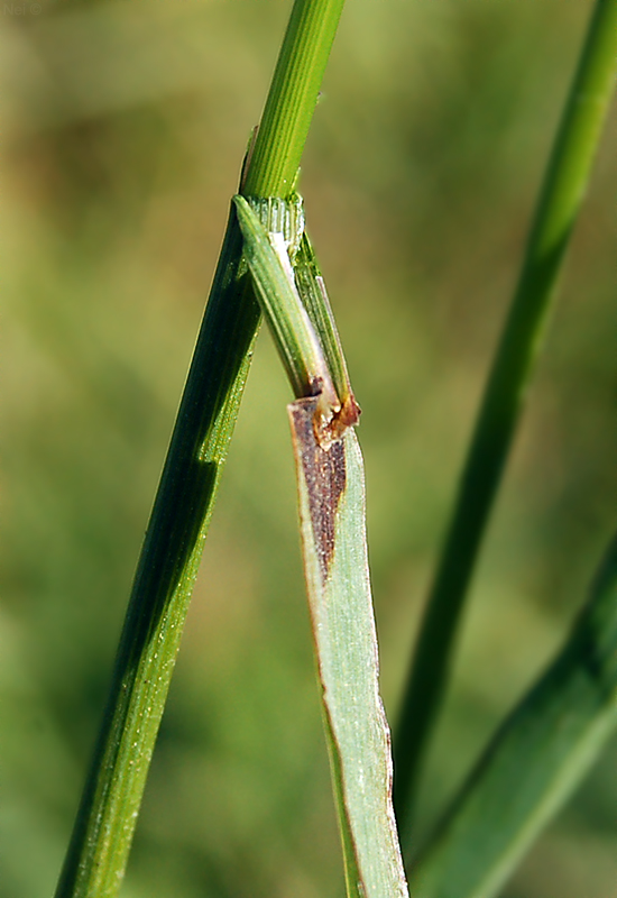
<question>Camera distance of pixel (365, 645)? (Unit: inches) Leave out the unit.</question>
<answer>2.5</answer>
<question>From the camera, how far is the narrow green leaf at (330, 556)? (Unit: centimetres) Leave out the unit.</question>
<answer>6.3</answer>
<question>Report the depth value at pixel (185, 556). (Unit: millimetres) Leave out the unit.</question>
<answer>68</answer>
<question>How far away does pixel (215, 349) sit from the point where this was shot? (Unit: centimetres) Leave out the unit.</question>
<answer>6.6</answer>
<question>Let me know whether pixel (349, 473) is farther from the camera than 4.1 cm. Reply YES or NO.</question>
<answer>YES</answer>
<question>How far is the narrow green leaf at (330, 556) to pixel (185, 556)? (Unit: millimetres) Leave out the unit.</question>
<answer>9</answer>
